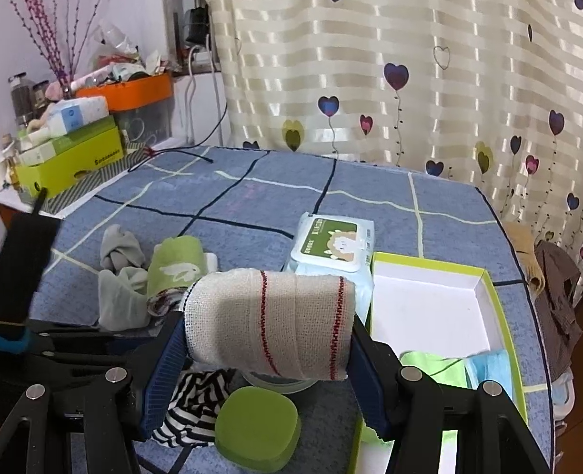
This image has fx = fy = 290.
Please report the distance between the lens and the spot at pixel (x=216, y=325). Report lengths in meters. ~0.107 m
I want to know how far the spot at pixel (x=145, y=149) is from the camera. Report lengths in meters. ~0.682 m
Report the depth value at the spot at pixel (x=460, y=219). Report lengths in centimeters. ~45.0 cm
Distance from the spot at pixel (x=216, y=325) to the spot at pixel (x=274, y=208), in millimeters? ~362 mm
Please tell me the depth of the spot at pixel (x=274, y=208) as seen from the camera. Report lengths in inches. ~18.1 in
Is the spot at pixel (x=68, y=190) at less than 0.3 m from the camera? no
